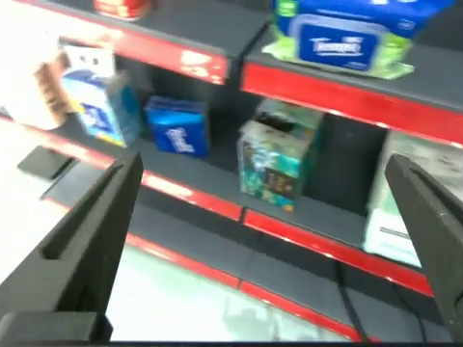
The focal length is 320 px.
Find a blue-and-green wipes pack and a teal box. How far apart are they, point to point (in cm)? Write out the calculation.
Blue-and-green wipes pack: pixel (340, 35), depth ≈ 36.0 cm
Teal box: pixel (102, 95), depth ≈ 69.6 cm
Gap in the image plane ≈ 42.4 cm
Depth gap = 69.6 − 36.0 = 33.6 cm
Distance = √(gap in the image plane² + depth gap²) = √(42.4² + 33.6²) = 54.1 cm
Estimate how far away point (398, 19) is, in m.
0.33
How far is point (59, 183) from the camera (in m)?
1.16
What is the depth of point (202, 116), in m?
0.68
